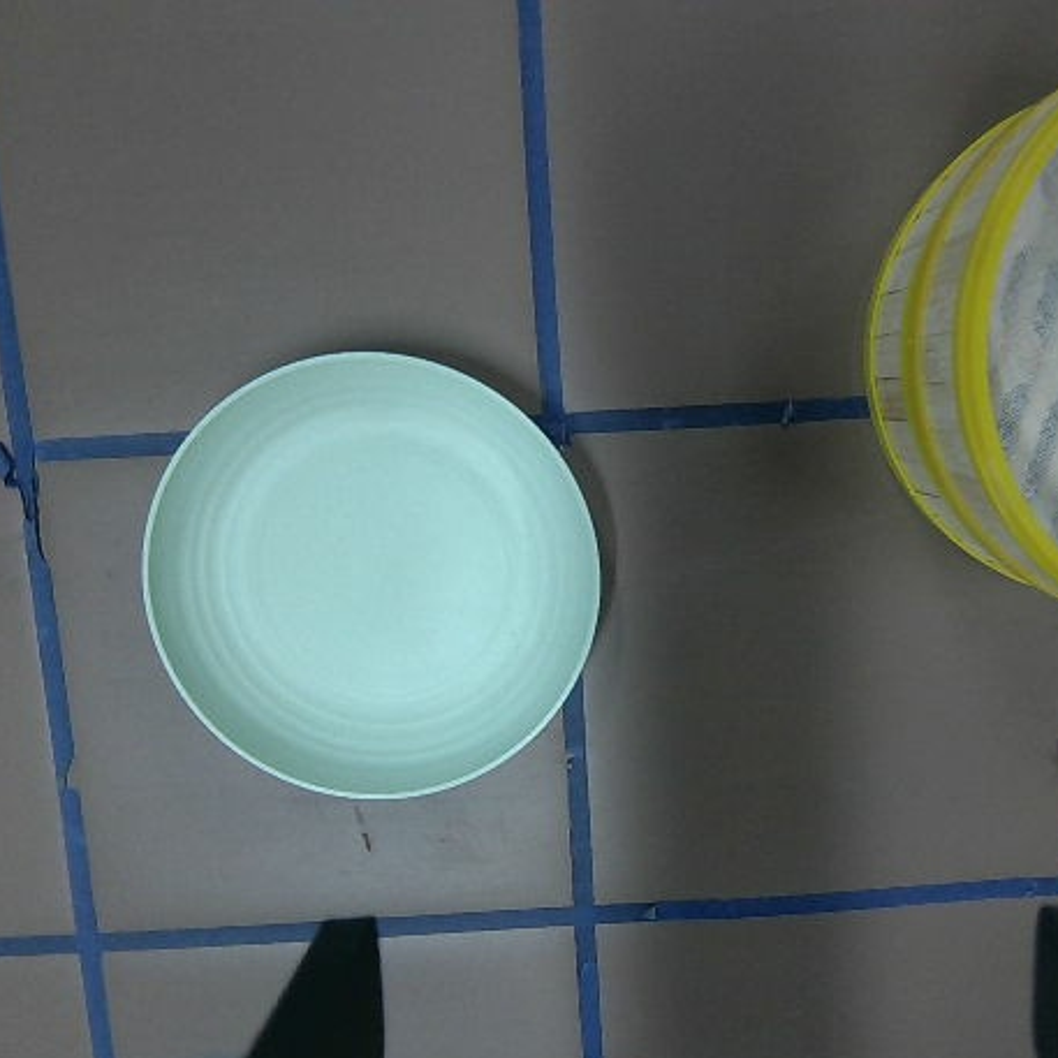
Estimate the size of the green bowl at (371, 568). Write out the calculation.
Real size ≈ 19.9 cm
Opposite edges: (144, 575), (598, 575)
Size in the image = 598 − 144 = 454 px
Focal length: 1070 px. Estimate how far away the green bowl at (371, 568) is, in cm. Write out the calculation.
Distance from the camera = focal length × real size / size in the image = 1070 × 19.9 / 454 = 46.9 cm
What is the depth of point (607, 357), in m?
0.487
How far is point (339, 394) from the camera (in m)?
0.473
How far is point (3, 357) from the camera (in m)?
0.480
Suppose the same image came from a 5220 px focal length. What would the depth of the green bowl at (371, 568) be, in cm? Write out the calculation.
Distance from the camera = focal length × real size / size in the image = 5220 × 19.9 / 454 = 228.8 cm
